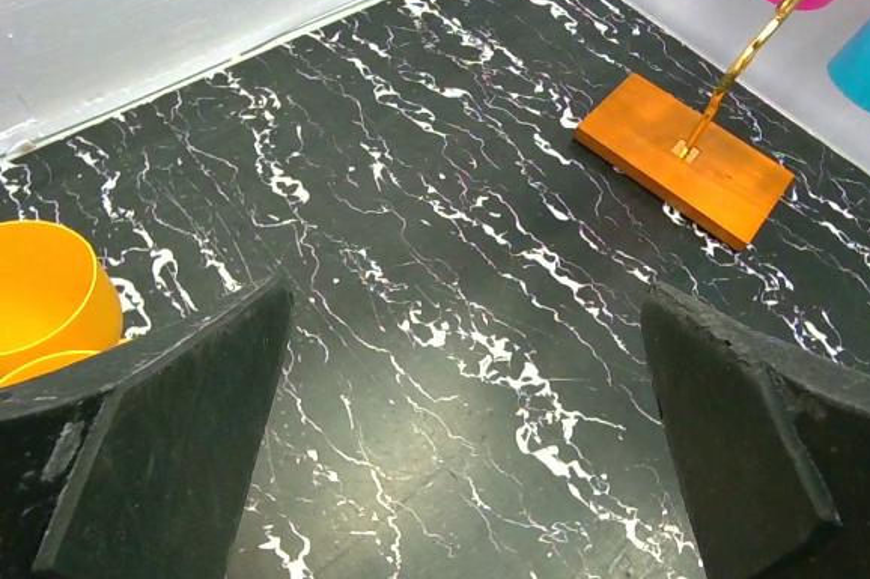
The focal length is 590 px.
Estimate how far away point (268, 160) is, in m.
0.58
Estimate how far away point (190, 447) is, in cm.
10.0
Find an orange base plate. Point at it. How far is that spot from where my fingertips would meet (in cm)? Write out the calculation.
Where the fingertips would meet: pixel (463, 297), depth ≈ 14.9 cm
Orange base plate: pixel (730, 188), depth ≈ 61.4 cm
Forward = object depth − fingertip depth = 61.4 − 14.9 = 46.5 cm
Right of the fingertips ≈ 27.4 cm
Down from the fingertips ≈ -5.4 cm
Total distance = √(forward² + right² + down²) = √(46.5² + 27.4² + (-5.4)²) = 54.2 cm
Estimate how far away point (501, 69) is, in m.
0.70
